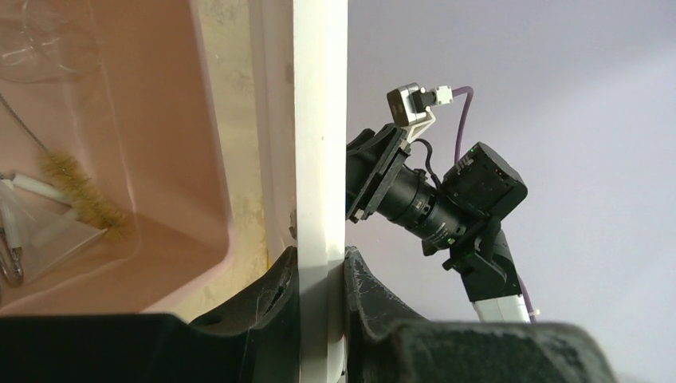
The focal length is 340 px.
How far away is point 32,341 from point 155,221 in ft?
1.147

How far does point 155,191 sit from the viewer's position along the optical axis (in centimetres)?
33.6

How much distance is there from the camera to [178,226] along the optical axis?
33.6 centimetres

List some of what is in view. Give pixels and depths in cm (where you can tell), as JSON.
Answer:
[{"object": "small clear bag", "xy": [47, 236]}, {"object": "small brush", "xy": [80, 195], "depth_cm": 30.6}]

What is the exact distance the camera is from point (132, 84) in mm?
320

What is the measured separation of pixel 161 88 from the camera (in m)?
0.313

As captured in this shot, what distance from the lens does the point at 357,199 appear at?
1.040 ft

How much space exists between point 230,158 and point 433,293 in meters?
0.553

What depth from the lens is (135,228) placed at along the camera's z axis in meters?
0.346

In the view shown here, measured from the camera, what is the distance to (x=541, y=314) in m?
0.743

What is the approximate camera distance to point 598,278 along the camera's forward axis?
0.703 meters

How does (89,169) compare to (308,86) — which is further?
(89,169)

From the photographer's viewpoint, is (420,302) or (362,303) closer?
(362,303)

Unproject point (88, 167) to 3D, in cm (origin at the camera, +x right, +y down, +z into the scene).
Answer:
(-25.2, -2.7, 33.6)

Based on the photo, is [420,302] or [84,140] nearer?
[84,140]

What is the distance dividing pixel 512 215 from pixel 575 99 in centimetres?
26.2

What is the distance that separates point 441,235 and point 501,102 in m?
0.482

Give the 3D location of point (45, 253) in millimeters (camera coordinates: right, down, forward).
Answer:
(-258, 51, 294)
